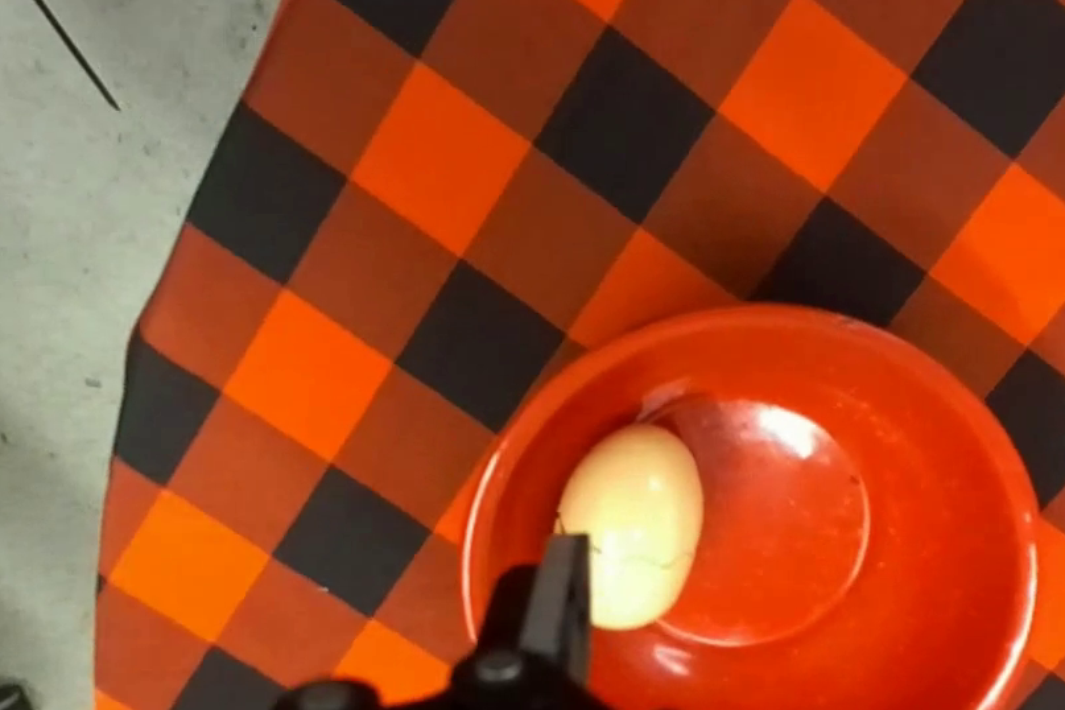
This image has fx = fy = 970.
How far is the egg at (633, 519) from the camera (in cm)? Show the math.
Physical span ≈ 5.6 cm
Edges: (601, 441), (669, 607)
Apparent span = sqrt((669 - 601)^2 + (607 - 441)^2) = 179 px
Distance = focal length * physical span / apparent span = 970 * 5.6 / 179 = 30.3 cm
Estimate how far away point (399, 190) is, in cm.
30.2
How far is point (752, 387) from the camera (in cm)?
30.8
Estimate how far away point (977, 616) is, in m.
0.29
